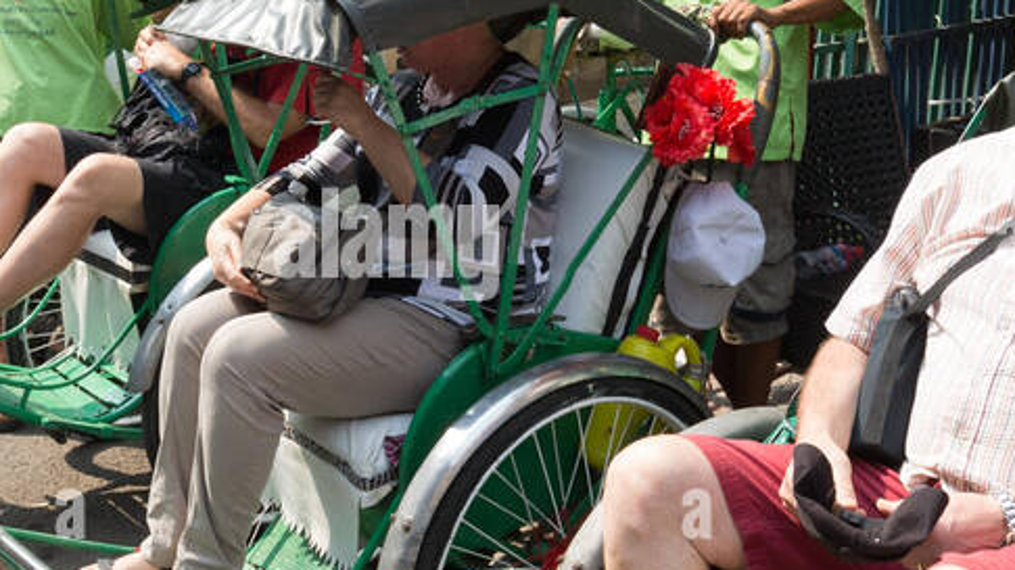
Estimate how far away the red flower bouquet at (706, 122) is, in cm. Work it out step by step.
Endpoints: (643, 116), (755, 116)
Real span ≈ 24.7 cm
Span in pixels = 755 - 643 = 112 px
Focal length ≈ 1710 px
Depth = focal length · real span / span in pixels = 1710 · 24.7 / 112 = 377.1 cm
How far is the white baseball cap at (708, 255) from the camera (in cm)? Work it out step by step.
Endpoints: (725, 181), (699, 332)
Real span ≈ 35.8 cm
Span in pixels = √((725 - 699)² + (332 - 181)²) = 153 px
Depth = focal length · real span / span in pixels = 1710 · 35.8 / 153 = 400.1 cm
